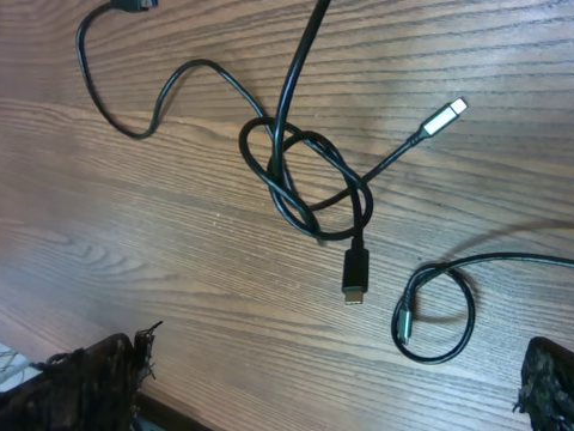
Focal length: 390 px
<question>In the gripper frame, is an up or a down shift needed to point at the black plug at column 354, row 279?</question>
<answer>Down.</answer>
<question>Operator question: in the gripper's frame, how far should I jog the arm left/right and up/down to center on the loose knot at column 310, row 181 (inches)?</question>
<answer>0.9 in to the left; 1.2 in down.</answer>
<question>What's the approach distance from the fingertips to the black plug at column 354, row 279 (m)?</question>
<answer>0.082 m.</answer>
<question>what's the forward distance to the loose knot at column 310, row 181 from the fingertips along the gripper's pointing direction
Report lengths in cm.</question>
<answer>21.2 cm.</answer>
